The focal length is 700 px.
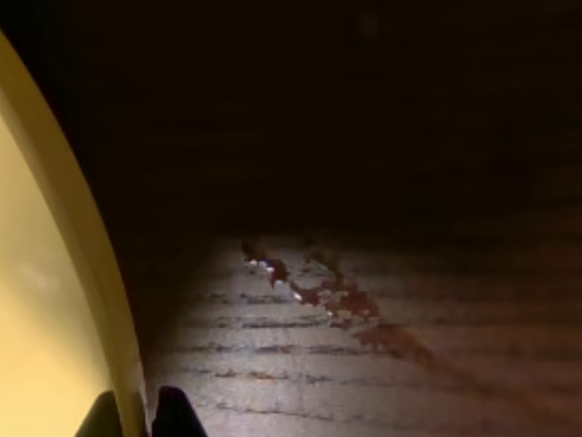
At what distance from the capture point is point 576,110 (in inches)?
4.00

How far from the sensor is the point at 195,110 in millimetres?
104

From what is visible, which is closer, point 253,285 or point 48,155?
point 48,155

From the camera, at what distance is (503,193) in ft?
0.347

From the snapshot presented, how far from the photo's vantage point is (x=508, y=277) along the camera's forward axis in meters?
0.110

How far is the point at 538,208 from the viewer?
106mm

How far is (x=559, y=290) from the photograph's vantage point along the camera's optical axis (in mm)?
110

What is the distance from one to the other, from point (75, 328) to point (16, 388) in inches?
0.66

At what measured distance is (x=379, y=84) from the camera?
0.333 feet

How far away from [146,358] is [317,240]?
36 mm

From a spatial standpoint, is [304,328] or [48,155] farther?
[304,328]

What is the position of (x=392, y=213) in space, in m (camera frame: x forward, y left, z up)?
(0.107, -0.014, 0.001)

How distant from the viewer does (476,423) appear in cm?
11.7

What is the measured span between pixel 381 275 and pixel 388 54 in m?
0.033

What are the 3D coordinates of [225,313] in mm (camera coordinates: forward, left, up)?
(114, 11, -15)

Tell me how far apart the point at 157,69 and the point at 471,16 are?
4.3 cm

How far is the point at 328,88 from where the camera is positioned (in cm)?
10.2

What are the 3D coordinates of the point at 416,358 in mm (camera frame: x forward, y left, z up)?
(115, -18, -22)

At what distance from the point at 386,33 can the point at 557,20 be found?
21 millimetres

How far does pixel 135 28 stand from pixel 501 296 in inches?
2.61

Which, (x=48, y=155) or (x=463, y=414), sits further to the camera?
(x=463, y=414)
